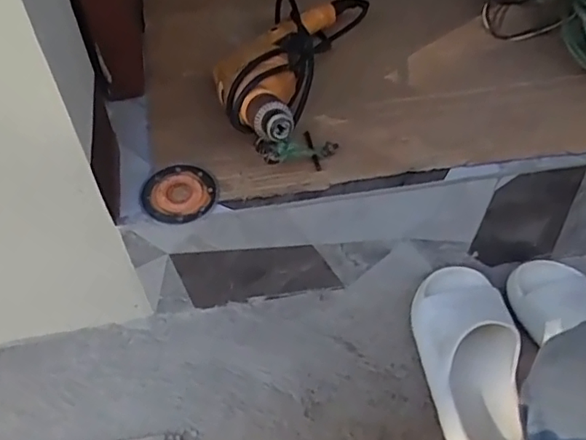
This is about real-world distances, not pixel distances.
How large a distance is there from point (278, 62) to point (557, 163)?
13.42 inches

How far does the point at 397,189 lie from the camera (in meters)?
0.641

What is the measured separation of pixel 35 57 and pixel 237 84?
0.223 meters

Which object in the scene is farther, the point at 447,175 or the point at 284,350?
the point at 284,350

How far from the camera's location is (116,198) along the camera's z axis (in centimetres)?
63.4

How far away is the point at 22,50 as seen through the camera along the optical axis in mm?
432

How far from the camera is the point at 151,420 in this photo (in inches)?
26.85

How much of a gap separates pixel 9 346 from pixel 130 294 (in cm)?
18.9

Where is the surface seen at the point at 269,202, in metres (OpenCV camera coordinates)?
(-0.026, -0.019, 0.620)

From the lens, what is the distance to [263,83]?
2.019ft

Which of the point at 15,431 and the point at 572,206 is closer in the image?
the point at 15,431

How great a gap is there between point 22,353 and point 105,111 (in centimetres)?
33.8

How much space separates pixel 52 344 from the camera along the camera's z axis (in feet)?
2.420

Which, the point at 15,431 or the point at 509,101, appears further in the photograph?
the point at 509,101

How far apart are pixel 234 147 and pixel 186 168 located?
0.220 feet

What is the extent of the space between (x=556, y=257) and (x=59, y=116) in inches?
27.42

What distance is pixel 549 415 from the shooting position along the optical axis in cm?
39.8

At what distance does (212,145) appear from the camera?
689 mm

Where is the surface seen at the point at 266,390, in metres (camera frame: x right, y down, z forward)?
(-0.033, 0.214, 0.709)

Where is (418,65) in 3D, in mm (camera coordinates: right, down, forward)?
(160, -198, 738)

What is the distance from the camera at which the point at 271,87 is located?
2.039ft
